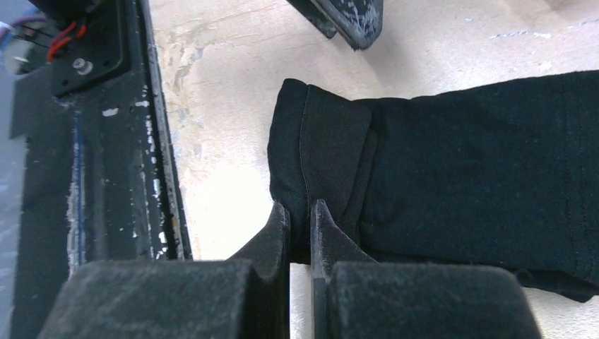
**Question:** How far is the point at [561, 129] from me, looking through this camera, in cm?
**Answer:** About 14.1 centimeters from the camera.

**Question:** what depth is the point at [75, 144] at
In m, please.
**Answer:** The point at [75, 144] sits about 0.234 meters away.

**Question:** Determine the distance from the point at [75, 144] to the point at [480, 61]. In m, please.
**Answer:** approx 0.290 meters

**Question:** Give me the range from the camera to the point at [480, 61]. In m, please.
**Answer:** 0.180 meters or so.

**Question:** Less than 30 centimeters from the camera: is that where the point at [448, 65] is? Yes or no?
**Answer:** yes

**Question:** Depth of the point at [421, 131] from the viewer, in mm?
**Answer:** Maybe 164 millimeters.

